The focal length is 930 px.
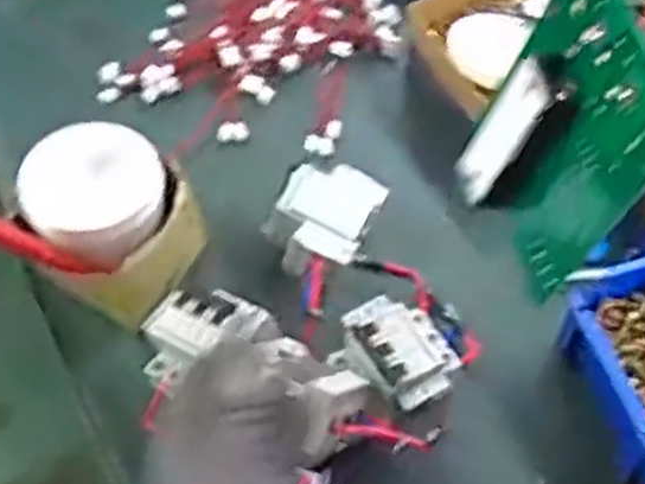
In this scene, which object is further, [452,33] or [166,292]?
[452,33]

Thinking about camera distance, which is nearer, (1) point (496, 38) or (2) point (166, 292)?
(2) point (166, 292)

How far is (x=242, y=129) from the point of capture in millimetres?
801

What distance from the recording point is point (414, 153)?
0.781 metres

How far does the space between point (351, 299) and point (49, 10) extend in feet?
1.529

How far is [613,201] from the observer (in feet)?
1.280

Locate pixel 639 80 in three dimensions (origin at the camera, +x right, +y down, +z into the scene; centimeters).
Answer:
(12.9, -6.6, 37.3)

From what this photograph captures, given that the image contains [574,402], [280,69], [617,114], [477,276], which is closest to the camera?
[617,114]

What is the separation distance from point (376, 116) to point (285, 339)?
0.898 feet

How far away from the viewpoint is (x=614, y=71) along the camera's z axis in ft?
1.275

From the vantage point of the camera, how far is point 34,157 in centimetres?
66.4

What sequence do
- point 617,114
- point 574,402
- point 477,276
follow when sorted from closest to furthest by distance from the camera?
point 617,114
point 574,402
point 477,276

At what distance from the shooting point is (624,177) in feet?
1.249

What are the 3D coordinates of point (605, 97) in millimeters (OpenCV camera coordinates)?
(122, -62, 395)

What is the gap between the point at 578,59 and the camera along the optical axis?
41.3 cm

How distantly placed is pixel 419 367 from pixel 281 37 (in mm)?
360

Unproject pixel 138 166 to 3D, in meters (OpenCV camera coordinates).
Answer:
(-0.132, -0.054, 0.673)

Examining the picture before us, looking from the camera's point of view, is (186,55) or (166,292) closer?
(166,292)

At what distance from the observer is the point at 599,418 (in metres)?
0.646

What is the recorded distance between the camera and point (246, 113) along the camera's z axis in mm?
813

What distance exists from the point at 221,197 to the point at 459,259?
19.8cm

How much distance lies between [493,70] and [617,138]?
397 millimetres

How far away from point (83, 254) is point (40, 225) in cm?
3.4
